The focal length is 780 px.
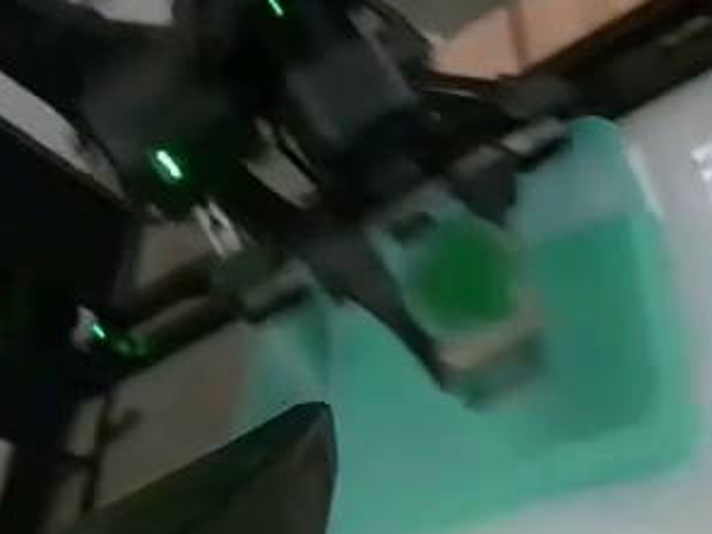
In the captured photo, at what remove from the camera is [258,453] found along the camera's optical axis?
9.0 centimetres

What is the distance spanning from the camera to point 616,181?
46.3 centimetres

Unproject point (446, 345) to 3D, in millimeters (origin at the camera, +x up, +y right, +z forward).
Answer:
(-32, 37, 317)

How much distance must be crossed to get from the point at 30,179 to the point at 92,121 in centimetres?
206.5

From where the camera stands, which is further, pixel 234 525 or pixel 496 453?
pixel 496 453

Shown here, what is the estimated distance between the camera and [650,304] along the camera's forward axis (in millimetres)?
408

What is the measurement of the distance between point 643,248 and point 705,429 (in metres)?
0.12

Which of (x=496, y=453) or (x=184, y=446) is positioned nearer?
(x=496, y=453)

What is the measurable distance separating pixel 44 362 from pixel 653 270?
1.624ft

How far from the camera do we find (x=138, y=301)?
725 millimetres

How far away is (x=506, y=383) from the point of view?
31.9cm

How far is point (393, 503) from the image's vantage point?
0.46 m

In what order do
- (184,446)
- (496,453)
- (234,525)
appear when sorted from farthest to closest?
(184,446), (496,453), (234,525)

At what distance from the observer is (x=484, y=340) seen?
1.008 feet

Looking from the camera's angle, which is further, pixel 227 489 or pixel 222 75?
pixel 222 75

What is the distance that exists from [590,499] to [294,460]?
322mm

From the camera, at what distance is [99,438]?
228.2 cm

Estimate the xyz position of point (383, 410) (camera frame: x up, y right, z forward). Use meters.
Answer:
(-0.090, 0.019, 0.497)

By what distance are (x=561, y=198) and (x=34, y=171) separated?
2101mm

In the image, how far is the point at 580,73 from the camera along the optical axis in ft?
1.70

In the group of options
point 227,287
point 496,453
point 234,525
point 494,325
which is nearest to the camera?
point 234,525

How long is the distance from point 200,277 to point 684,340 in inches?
16.66

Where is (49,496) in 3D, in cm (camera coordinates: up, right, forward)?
(-59.0, -76.2, 218.3)
